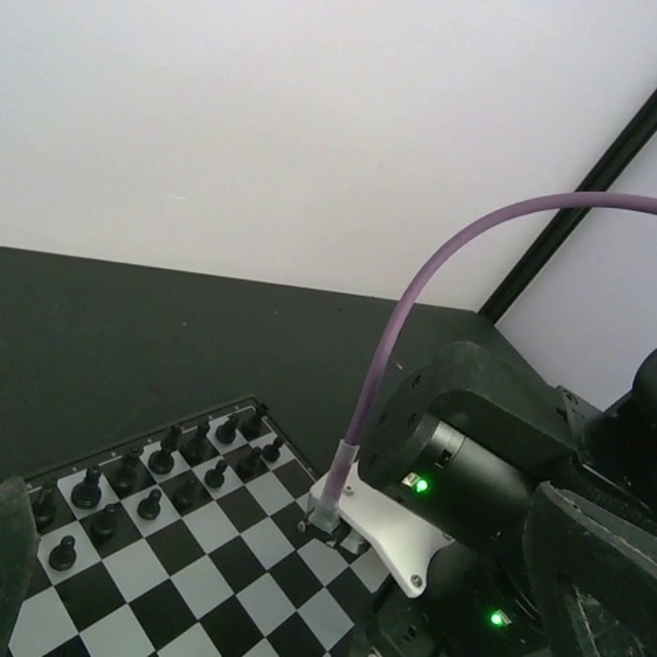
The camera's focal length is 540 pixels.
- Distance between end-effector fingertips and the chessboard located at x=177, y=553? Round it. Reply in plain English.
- The chessboard lies roughly 12 inches from the fingertips.
